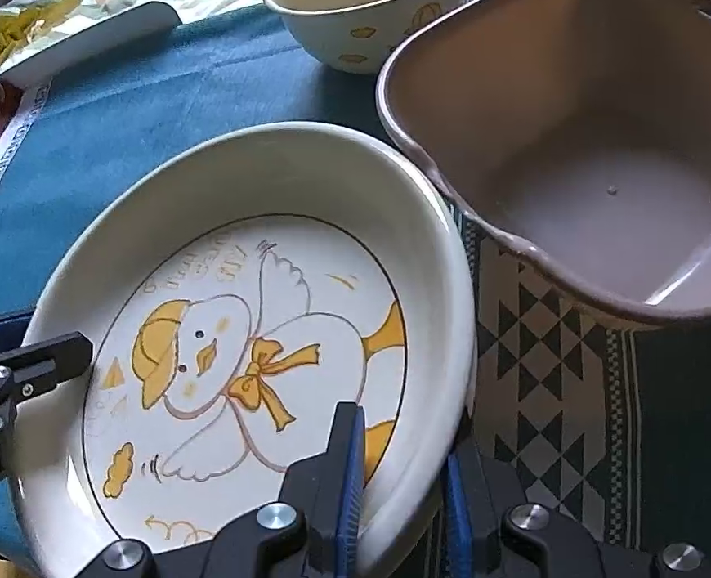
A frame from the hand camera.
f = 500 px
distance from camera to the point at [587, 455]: 14.5 cm.
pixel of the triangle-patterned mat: [560, 374]
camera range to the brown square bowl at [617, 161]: 19.0 cm.
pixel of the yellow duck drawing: [233, 308]
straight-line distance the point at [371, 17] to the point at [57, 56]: 37.9 cm.
